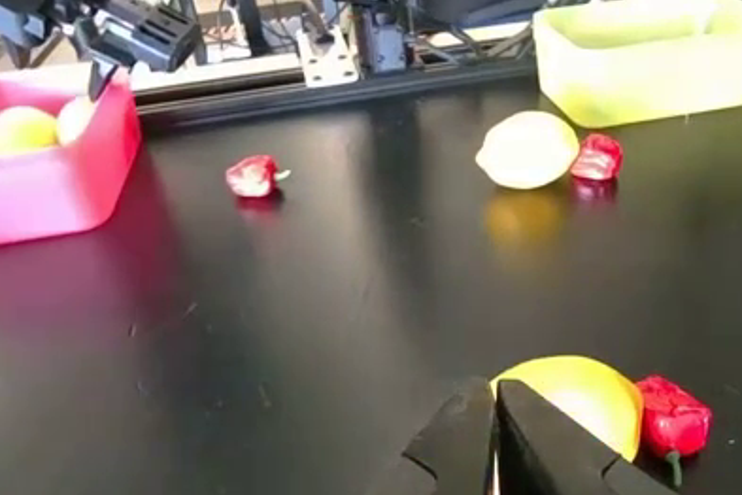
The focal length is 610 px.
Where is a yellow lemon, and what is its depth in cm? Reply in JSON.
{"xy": [576, 397], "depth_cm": 22.2}
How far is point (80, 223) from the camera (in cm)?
43.4
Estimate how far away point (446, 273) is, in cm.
37.2
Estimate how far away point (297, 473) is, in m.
0.268
